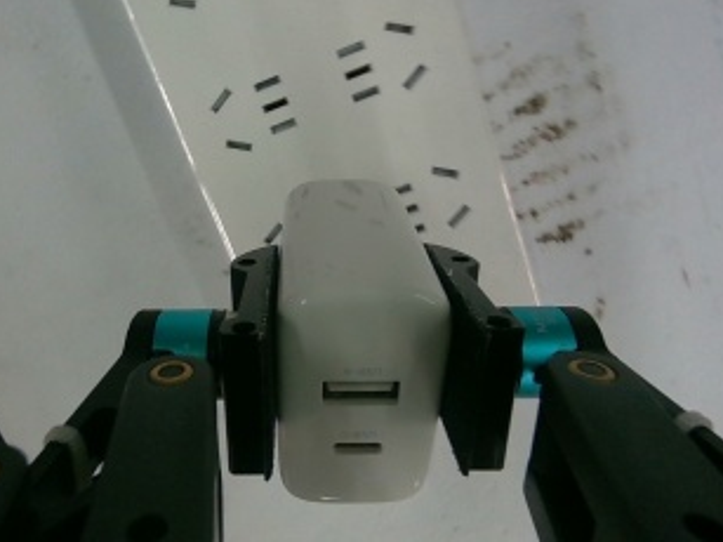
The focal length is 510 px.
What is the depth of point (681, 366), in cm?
18.6
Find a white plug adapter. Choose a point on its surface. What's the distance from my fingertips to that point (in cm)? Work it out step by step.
Where the fingertips would meet: at (336, 288), depth ≈ 11.2 cm
White plug adapter: at (363, 305), depth ≈ 8.2 cm
Ahead = object depth − fingertip depth = 8.2 − 11.2 = -3.0 cm
Right of the fingertips ≈ 0.2 cm
Down from the fingertips ≈ 0.1 cm
Total distance = √(ahead² + right² + down²) = √((-3.0)² + 0.2² + 0.1²) = 3.0 cm
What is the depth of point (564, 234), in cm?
17.8
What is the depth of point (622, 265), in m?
0.18
